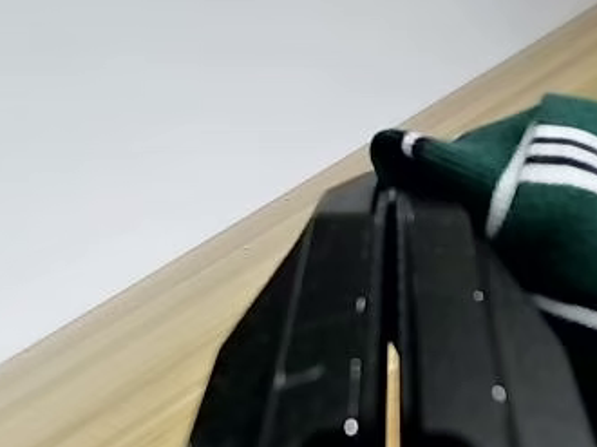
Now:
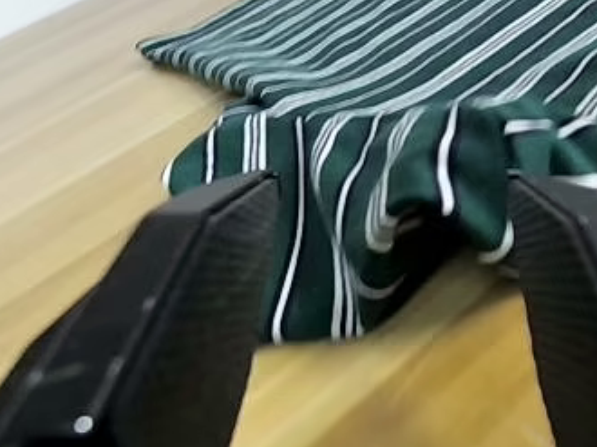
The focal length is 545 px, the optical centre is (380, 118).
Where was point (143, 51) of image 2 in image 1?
hidden
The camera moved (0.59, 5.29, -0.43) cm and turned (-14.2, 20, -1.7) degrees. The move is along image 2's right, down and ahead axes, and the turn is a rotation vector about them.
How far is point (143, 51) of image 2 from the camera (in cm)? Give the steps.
In image 1: hidden, so can't triangulate
Depth by eye ≈ 41.7 cm
